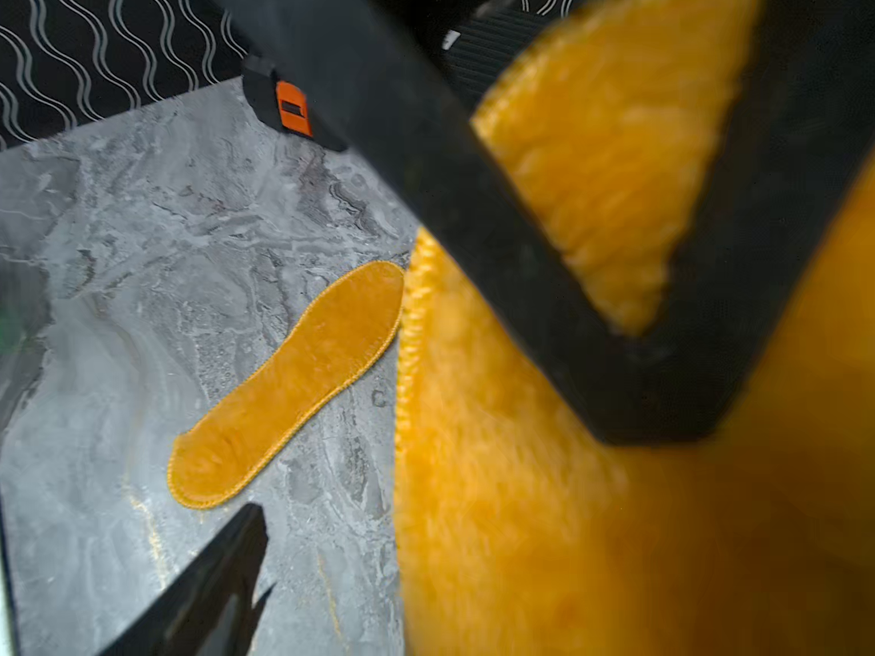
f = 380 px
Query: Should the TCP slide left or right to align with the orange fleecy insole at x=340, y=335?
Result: Left
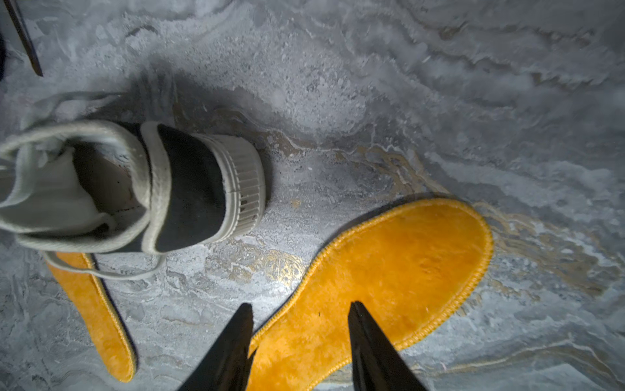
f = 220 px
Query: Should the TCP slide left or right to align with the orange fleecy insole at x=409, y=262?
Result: Right
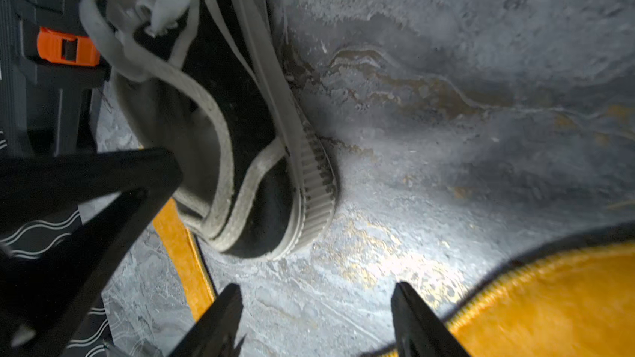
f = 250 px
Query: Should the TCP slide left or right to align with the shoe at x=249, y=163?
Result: Left
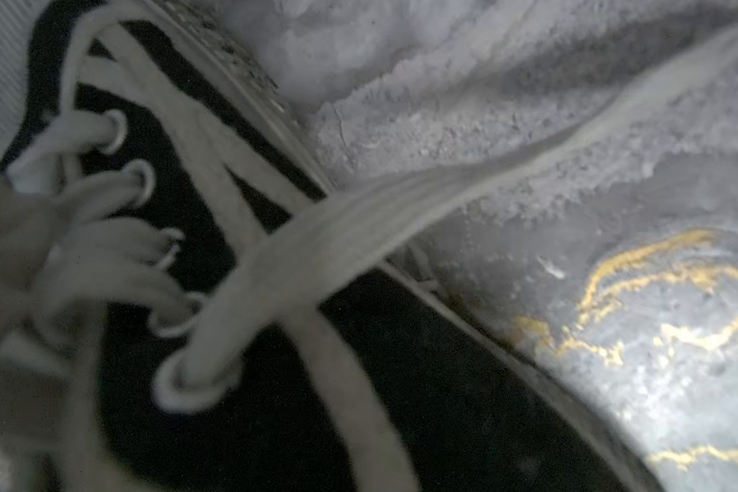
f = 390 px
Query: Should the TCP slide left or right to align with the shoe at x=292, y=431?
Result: Left
